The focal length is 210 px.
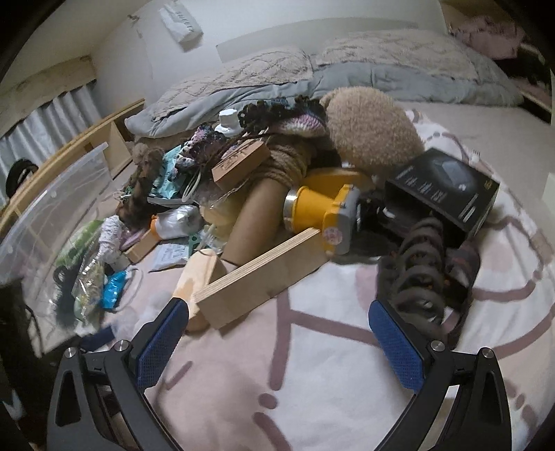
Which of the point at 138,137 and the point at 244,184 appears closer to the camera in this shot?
the point at 244,184

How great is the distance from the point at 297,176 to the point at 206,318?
16.7 centimetres

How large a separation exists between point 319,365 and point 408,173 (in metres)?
0.19

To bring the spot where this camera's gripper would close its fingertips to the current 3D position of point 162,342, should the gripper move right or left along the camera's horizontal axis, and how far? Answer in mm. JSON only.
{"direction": "left", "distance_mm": 52}

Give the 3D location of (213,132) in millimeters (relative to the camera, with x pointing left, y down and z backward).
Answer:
(92, -147, -263)

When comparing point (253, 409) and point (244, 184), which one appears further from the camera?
point (244, 184)

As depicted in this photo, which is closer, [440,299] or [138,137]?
[440,299]

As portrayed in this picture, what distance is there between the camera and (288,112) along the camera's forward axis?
19.6 centimetres

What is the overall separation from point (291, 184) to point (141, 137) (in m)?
0.89

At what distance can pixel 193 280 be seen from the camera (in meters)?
0.19

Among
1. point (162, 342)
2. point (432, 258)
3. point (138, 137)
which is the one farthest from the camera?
point (138, 137)

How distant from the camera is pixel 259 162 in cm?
19.8

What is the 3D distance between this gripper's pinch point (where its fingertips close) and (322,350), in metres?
0.05

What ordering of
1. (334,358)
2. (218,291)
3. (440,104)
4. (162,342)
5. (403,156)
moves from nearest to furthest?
(162,342)
(334,358)
(218,291)
(403,156)
(440,104)

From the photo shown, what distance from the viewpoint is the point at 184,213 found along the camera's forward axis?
0.26m

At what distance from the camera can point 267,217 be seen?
0.20 meters

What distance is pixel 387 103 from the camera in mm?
184

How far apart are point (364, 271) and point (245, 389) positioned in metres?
0.14

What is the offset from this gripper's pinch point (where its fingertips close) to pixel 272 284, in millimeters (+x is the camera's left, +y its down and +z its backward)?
(7, 3, -49)

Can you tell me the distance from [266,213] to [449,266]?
162 millimetres

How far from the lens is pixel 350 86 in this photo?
0.54m

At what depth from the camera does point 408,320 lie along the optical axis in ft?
0.30

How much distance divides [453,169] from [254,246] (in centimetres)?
22.1

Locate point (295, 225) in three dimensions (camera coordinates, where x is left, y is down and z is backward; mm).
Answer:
(-16, -12, -204)

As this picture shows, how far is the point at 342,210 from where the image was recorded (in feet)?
0.55

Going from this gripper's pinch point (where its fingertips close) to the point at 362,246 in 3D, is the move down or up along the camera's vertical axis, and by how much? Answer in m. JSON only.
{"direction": "up", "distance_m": 0.030}

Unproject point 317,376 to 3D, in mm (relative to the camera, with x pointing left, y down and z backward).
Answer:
(-26, 94, -123)
